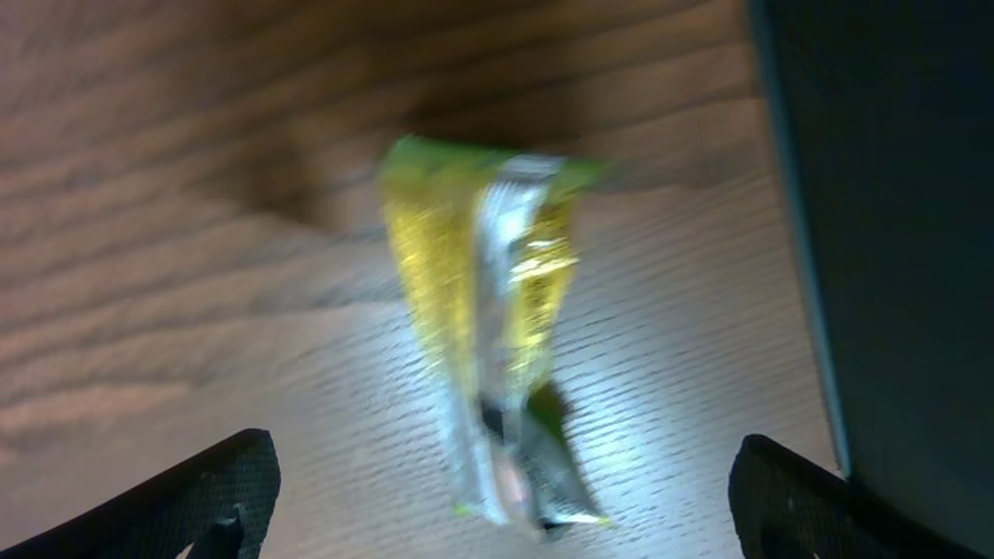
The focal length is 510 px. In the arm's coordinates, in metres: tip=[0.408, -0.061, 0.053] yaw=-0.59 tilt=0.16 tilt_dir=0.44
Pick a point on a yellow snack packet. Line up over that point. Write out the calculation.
Yellow snack packet: pixel (477, 207)
Where the gripper would land: (487, 384)
Offset right in the picture ≈ -0.002 m
Offset up in the picture ≈ 0.042 m
Picture right, in the arm's axes = (cos(yaw), sin(yaw)) = (cos(-0.59), sin(-0.59)) = (0.831, -0.556)
Picture up, in the arm's axes = (-sin(yaw), cos(yaw)) = (0.556, 0.831)
Move = offset right × picture right + offset up × picture up = -0.002 × (0.831, -0.556) + 0.042 × (0.556, 0.831) = (0.022, 0.036) m
New position = tip + move = (0.408, -0.061) + (0.022, 0.036) = (0.430, -0.025) m
Distance to move = √(0.022² + 0.036²) = 0.042 m
Already lined up (within 0.02 m)? 0.042 ≥ 0.02, so no
